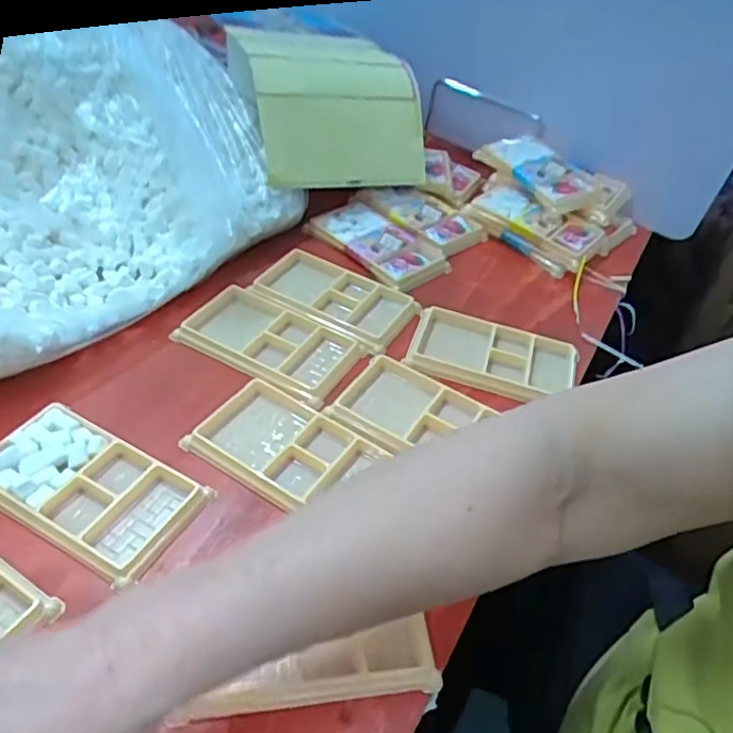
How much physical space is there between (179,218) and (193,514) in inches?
11.14

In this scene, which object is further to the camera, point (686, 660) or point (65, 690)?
point (686, 660)

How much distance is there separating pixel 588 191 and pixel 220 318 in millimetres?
417

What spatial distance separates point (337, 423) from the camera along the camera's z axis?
0.445 meters

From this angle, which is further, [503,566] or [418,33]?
[418,33]

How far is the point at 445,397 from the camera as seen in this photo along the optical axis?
0.480 meters

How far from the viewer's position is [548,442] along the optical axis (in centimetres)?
29.2

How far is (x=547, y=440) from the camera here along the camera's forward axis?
0.957 feet

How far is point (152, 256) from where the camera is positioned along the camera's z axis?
0.539 meters

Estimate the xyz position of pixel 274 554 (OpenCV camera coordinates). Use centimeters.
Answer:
(-3.8, 7.8, 26.0)

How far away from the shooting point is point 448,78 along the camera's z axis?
768 millimetres

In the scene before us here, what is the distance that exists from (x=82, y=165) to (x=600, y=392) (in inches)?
19.23

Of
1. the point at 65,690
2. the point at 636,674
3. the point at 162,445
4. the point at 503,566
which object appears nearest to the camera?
the point at 65,690

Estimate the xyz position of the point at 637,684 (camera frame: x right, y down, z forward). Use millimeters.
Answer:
(155, 181, 358)

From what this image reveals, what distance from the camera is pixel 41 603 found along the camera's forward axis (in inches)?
13.13

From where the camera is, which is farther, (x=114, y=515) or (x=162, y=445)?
(x=162, y=445)

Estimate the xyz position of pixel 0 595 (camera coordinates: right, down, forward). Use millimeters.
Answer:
(-201, 125, 345)

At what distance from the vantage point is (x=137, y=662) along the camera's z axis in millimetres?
226

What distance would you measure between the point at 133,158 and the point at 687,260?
3.286 ft

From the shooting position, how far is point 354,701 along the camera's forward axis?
324mm

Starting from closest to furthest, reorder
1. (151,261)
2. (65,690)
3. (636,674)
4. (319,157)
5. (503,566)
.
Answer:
1. (65,690)
2. (503,566)
3. (636,674)
4. (151,261)
5. (319,157)

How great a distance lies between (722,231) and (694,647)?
1.051 meters

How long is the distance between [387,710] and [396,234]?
433mm
